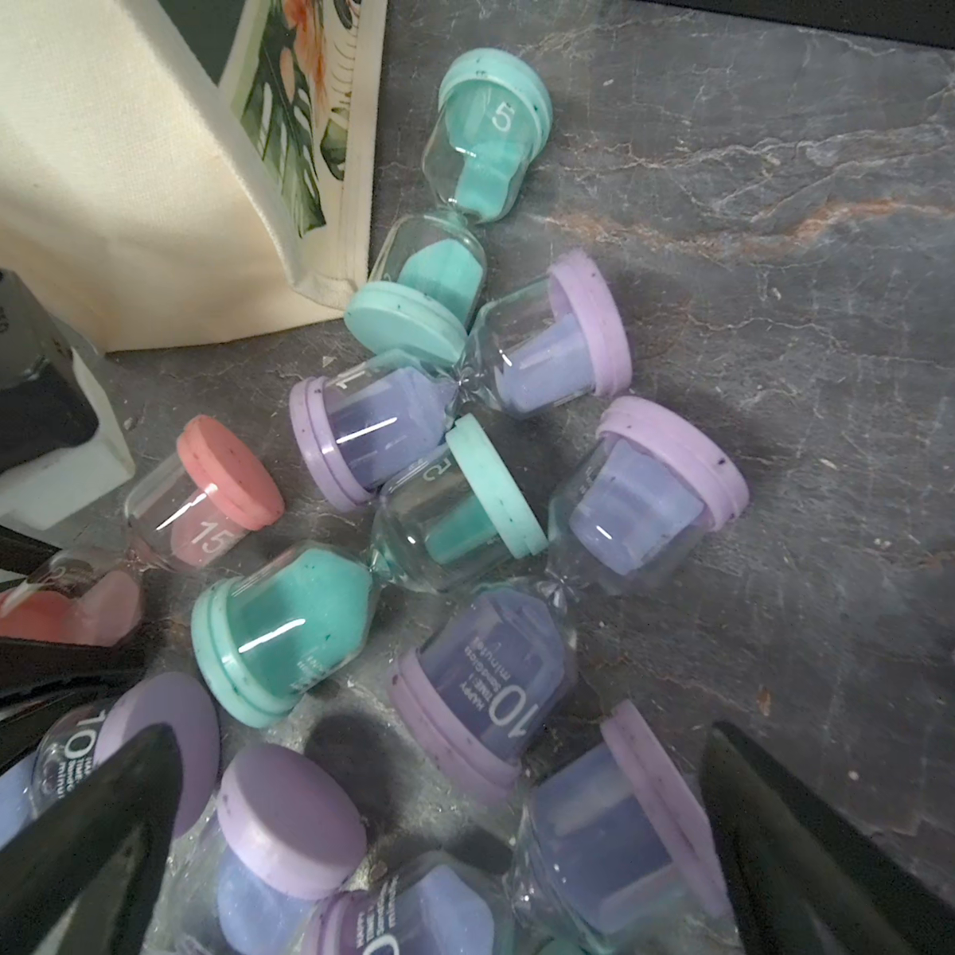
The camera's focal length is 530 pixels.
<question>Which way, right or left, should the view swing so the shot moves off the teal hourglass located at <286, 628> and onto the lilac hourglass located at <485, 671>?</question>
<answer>right</answer>
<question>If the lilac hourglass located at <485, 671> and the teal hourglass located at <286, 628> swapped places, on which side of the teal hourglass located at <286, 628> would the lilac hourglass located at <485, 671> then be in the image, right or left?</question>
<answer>left</answer>
